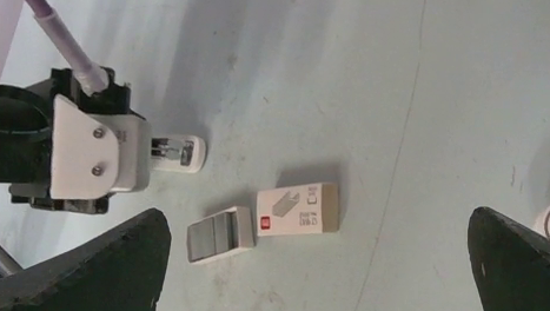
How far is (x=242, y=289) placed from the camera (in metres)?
0.353

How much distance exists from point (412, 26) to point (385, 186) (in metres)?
0.097

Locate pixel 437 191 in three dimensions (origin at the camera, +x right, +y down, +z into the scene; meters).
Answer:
(0.088, 0.019, 0.267)

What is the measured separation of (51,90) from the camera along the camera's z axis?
0.319 metres

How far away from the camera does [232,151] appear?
1.268ft

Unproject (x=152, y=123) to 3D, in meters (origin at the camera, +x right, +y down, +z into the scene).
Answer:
(-0.109, -0.029, 0.468)

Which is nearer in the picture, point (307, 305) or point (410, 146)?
point (410, 146)

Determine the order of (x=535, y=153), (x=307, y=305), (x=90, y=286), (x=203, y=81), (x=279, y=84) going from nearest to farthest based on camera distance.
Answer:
(x=90, y=286)
(x=535, y=153)
(x=307, y=305)
(x=279, y=84)
(x=203, y=81)

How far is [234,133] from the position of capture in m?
0.389

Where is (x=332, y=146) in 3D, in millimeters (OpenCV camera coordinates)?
(37, -6, 322)

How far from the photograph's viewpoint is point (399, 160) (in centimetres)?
28.6

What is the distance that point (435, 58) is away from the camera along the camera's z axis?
0.927 feet

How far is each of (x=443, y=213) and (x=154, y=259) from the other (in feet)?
0.566

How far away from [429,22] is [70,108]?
8.23 inches

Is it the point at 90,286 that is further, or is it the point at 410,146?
the point at 410,146

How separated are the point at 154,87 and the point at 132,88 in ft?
0.127

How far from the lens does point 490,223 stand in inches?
4.91

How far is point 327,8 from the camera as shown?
1.140 feet

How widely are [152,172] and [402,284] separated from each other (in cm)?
25.8

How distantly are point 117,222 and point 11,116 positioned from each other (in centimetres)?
18.4

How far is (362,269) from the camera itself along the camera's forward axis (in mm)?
290

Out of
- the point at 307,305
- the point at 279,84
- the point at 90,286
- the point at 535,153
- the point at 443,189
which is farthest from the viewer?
the point at 279,84
